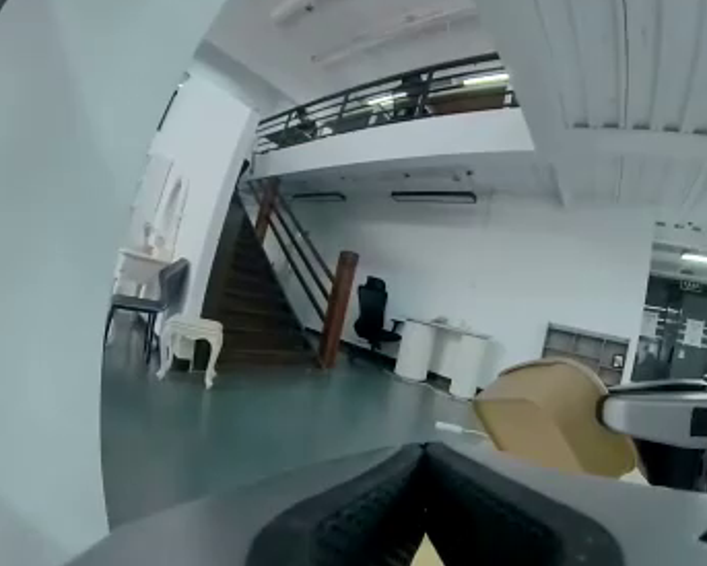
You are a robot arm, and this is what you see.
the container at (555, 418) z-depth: 18 centimetres
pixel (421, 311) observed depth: 397 centimetres
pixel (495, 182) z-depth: 339 centimetres
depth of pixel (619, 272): 253 centimetres
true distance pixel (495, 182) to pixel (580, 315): 185 centimetres
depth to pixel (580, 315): 274 centimetres
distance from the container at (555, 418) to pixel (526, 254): 359 centimetres
